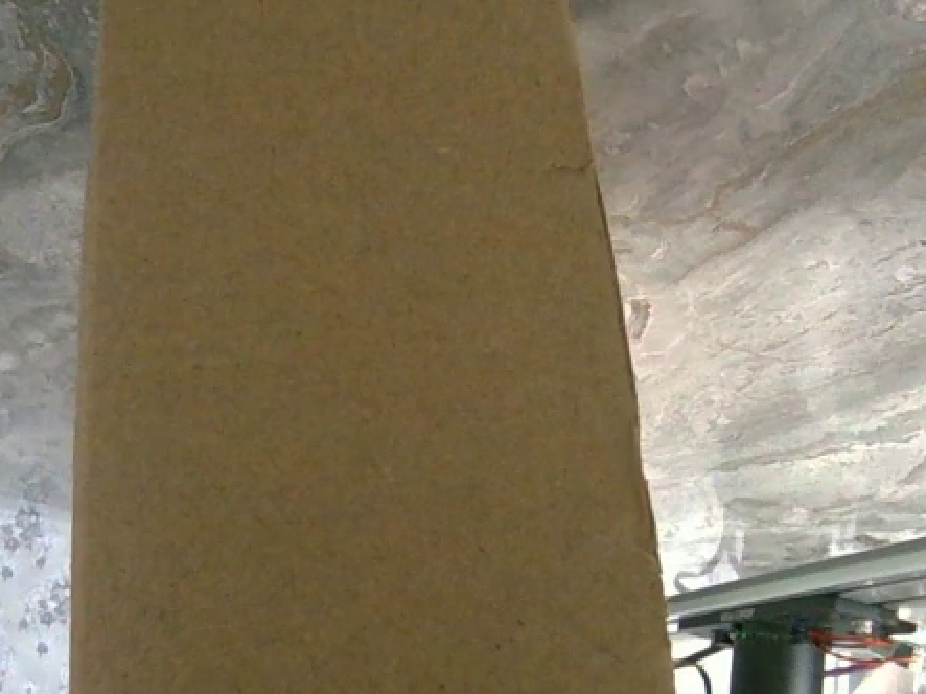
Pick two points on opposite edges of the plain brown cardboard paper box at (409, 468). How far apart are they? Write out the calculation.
True size ≈ 5.1 cm
Opposite edges: (78, 468), (640, 468)
Apparent size = 640 - 78 = 562 px
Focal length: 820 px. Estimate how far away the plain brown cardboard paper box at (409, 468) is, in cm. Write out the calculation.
Depth = focal length · true size / apparent size = 820 · 5.1 / 562 = 7.4 cm
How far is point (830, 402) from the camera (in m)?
0.272
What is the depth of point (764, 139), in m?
0.169
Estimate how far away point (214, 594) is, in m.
0.071
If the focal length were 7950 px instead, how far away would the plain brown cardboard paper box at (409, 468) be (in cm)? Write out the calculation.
Depth = focal length · true size / apparent size = 7950 · 5.1 / 562 = 72.1 cm
